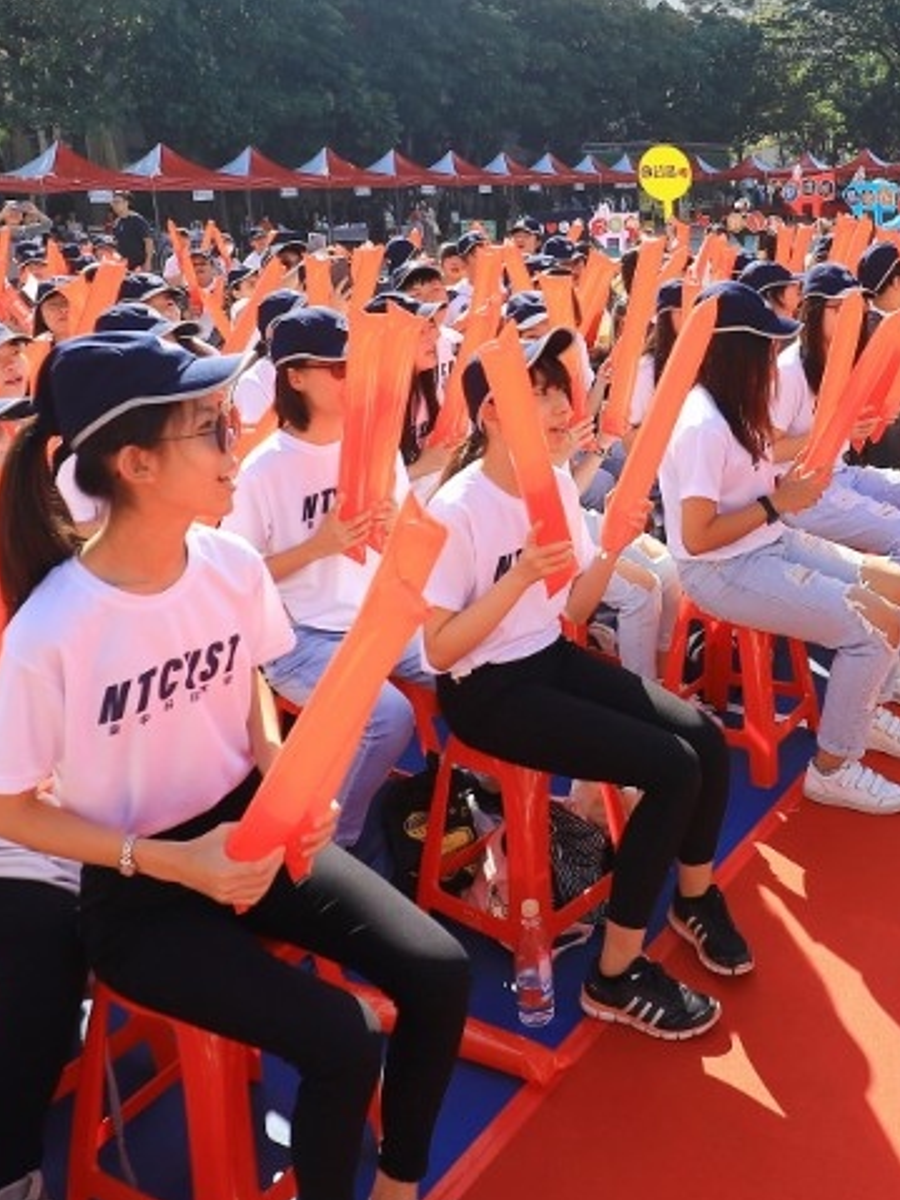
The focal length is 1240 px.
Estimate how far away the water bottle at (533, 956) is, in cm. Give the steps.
Edge pixels: (529, 898), (535, 1029)
True span: about 29.4 cm
Span in pixels = sqrt((535 - 529)^2 + (1029 - 898)^2) = 131 px
Distance = focal length * true span / span in pixels = 1240 * 29.4 / 131 = 278.3 cm
